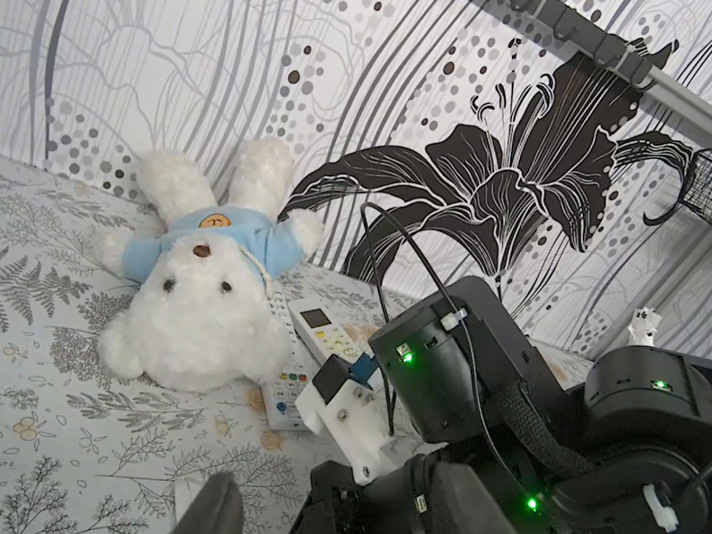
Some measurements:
please estimate depth for the spot at column 464, row 103
In inches, please. Round it. 26 in
Depth of the spot at column 145, row 185 from the viewer in inches? Round it. 22 in
How much distance separates the camera from the spot at column 182, row 316 in inches? Round it. 15 in
